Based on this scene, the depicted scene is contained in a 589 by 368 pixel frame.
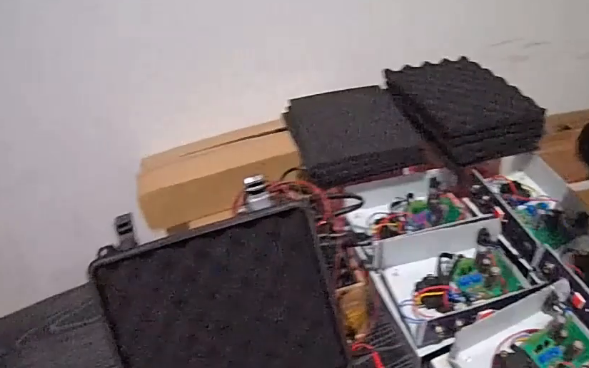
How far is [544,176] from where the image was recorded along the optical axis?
0.709m

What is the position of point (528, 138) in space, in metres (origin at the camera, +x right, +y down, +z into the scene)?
(0.400, -0.091, 0.682)

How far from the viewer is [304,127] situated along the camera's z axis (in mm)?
808

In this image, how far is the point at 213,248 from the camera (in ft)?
1.594

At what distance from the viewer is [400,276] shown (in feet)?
1.981

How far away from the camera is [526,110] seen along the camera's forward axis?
2.261ft

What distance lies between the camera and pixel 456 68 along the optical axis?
798mm

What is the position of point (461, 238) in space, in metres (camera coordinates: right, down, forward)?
(0.249, 0.079, 0.617)

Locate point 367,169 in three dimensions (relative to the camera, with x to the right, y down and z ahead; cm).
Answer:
(12.2, -2.5, 72.5)

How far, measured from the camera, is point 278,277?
48.7 centimetres

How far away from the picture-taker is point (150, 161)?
3.625 ft

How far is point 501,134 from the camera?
68.3cm
